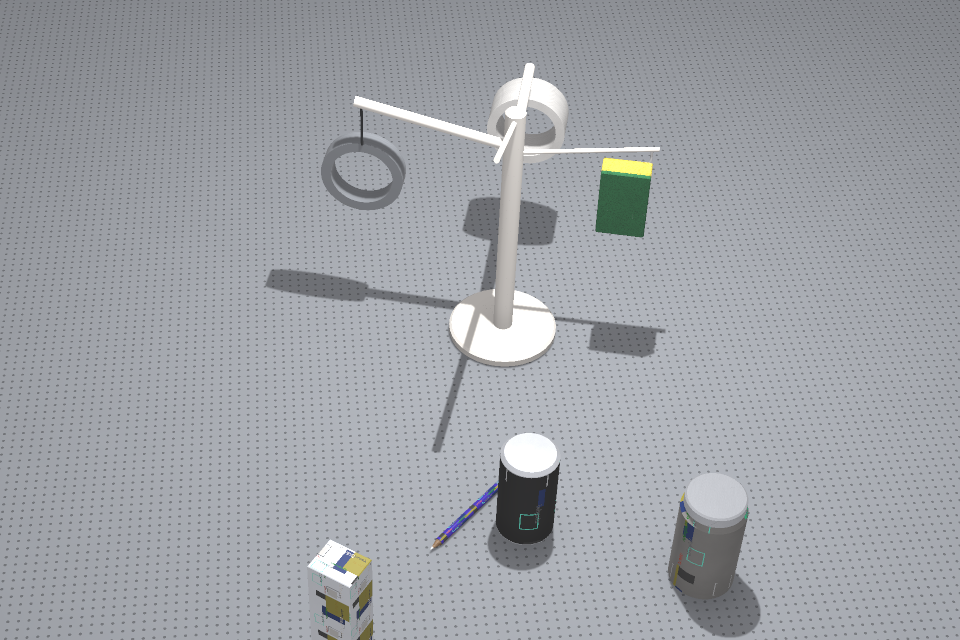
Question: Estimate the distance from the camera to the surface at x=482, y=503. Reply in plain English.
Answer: I'd estimate 1.84 m.

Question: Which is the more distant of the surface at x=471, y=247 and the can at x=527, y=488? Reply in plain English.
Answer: I'd go with the surface at x=471, y=247.

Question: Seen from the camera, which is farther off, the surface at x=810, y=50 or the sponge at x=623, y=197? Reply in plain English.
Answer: The surface at x=810, y=50, by depth.

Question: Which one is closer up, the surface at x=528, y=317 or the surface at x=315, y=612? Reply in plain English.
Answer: Should be the surface at x=315, y=612.

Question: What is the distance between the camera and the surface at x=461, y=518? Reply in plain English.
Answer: The camera is 1.82 m from the surface at x=461, y=518.

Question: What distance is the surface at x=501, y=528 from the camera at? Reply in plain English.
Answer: Depth: 1.80 m.

